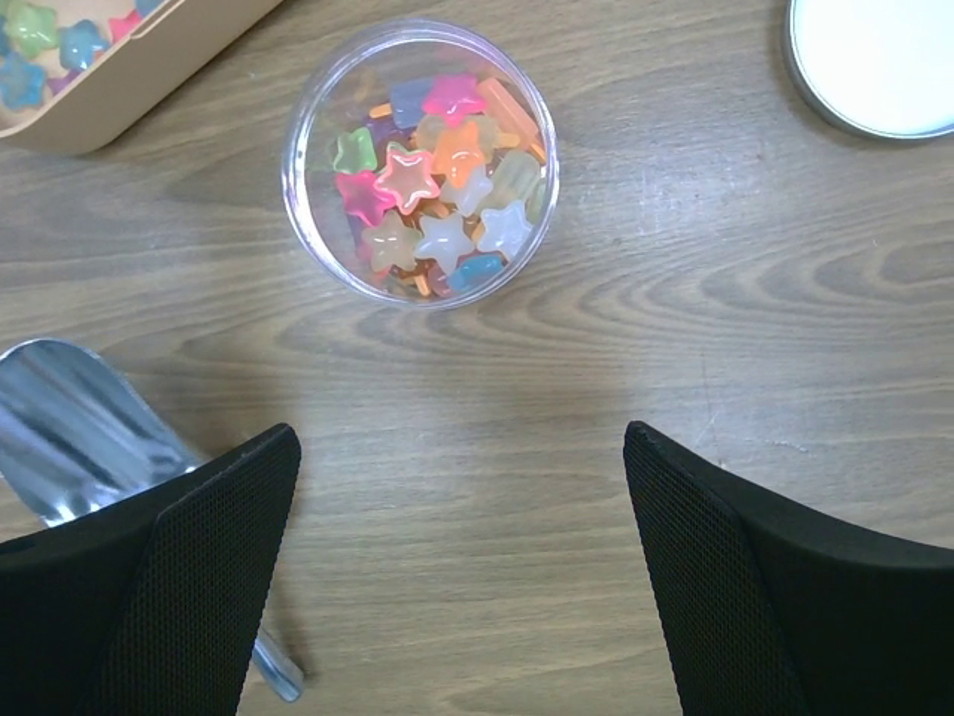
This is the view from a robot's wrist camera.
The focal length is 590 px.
- Sideways distance, fingertips to the silver metal scoop near (x=84, y=446)? I need it in inches.
= 5.9 left
- fingertips—the round silver metal lid distance? I need it in inches. Just the number.
= 7.8
- What's the depth to the silver metal scoop near (x=84, y=446)? I need it in inches. Just the number.
= 8.9
